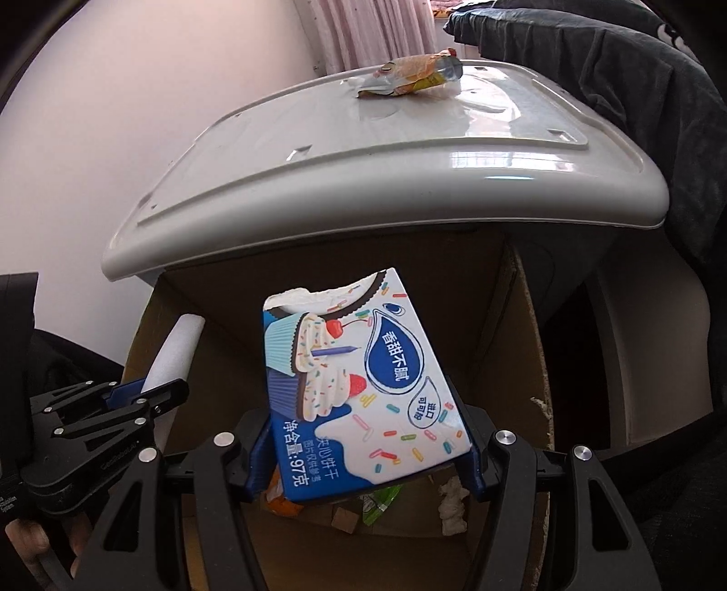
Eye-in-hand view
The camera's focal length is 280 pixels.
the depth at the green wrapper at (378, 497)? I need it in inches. 12.3
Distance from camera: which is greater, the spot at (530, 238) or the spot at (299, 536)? spot at (299, 536)
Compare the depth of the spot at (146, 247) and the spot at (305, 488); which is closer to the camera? spot at (305, 488)
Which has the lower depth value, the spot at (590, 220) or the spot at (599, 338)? spot at (590, 220)
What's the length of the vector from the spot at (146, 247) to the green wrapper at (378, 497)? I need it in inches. 15.5
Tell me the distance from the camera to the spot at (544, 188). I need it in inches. 4.9
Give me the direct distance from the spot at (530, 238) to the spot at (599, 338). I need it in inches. 10.4
